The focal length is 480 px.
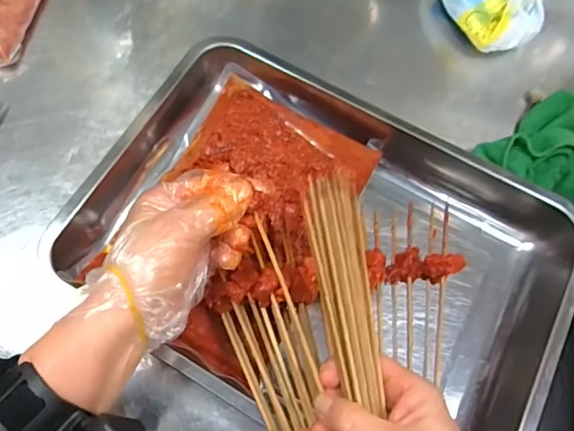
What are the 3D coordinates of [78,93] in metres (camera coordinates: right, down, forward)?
(-0.217, -0.126, 0.474)

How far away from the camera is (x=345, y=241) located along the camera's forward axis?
1.018ft

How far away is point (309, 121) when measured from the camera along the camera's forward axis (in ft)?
1.531

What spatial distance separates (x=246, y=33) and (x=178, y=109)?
0.129m

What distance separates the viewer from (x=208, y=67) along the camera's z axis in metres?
0.479

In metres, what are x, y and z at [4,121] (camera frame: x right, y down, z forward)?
(-0.286, -0.095, 0.450)

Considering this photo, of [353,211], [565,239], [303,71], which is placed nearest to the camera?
[353,211]

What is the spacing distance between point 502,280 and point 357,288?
21.4 centimetres

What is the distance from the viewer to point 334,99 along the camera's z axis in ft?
1.619

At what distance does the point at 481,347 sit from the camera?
0.429 m

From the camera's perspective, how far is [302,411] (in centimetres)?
32.9

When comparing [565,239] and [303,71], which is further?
[303,71]

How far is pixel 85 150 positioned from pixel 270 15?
25.3 cm

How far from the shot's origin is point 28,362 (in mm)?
245

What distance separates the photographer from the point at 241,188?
30.6 cm

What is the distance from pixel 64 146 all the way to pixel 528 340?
0.445m

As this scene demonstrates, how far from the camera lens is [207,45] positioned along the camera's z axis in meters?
0.461

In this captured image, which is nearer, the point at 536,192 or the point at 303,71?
the point at 536,192

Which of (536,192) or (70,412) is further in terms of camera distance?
(536,192)

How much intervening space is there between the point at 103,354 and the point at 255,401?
13.0 centimetres

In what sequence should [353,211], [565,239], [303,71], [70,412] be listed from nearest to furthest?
[70,412]
[353,211]
[565,239]
[303,71]

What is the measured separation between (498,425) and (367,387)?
0.474 ft

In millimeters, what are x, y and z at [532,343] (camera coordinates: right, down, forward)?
(189, 102, 408)
